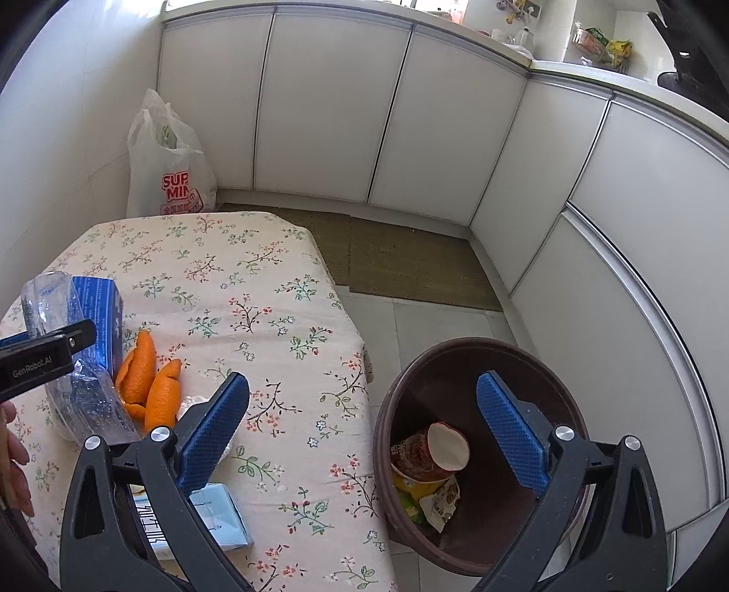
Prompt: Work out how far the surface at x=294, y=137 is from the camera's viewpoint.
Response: 0.760 m

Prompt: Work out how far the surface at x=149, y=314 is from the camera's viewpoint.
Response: 0.260 m

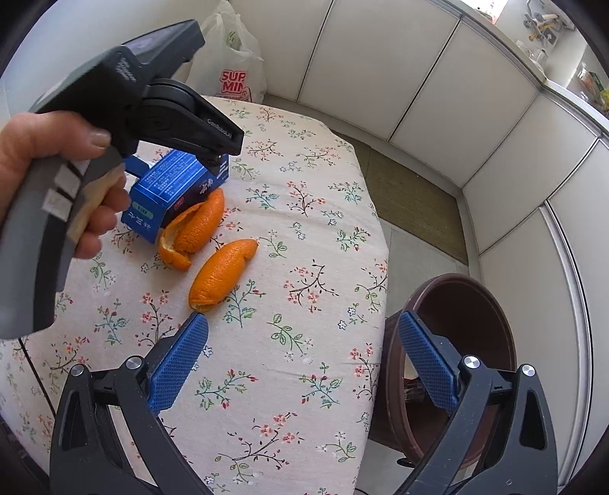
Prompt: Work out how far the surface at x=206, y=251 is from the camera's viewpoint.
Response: 0.221 m

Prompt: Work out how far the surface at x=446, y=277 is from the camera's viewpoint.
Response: 0.254 m

